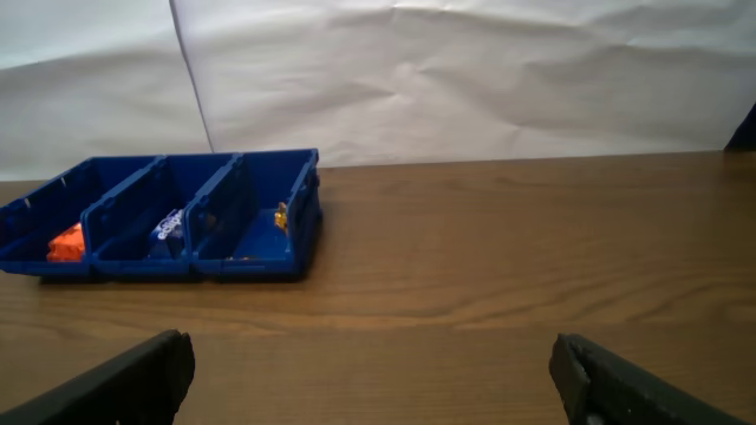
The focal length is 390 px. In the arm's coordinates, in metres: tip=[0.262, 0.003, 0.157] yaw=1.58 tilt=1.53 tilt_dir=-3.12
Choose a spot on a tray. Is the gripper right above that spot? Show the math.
Tray: pixel (255, 260)
Where the gripper would land: below the picture
Offset right in the picture ≈ -0.125 m
Offset up in the picture ≈ 0.211 m
Picture right, in the arm's axes = (cos(yaw), sin(yaw)) = (cos(1.58), sin(1.58)) = (-0.009, 1.000)
Picture up, in the arm's axes = (-sin(yaw), cos(yaw)) = (-1.000, -0.009)
Move = offset right * picture right + offset up * picture up = -0.125 * (-0.009, 1.000) + 0.211 * (-1.000, -0.009) = (-0.210, -0.127) m
New position = tip + move = (0.262, 0.003) + (-0.210, -0.127) = (0.052, -0.124) m
Length of the move = sqrt((-0.210)^2 + (-0.127)^2) = 0.245 m
Lined up (within 0.02 m)? 0.245 >= 0.02, so no
